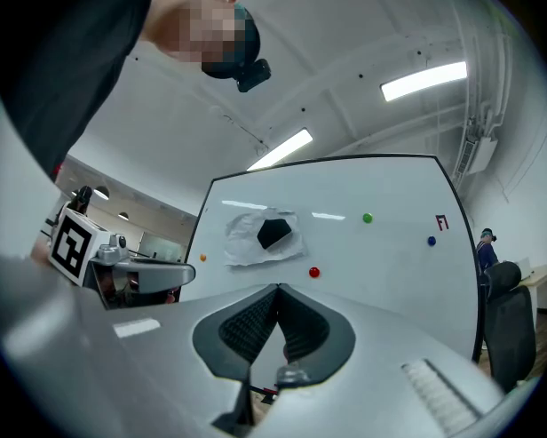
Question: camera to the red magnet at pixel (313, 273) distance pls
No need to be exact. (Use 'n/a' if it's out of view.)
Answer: Looks like 0.4 meters.

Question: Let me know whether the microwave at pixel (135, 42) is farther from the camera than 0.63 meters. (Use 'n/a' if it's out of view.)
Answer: n/a

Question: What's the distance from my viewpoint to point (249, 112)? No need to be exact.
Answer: Maybe 2.0 meters.

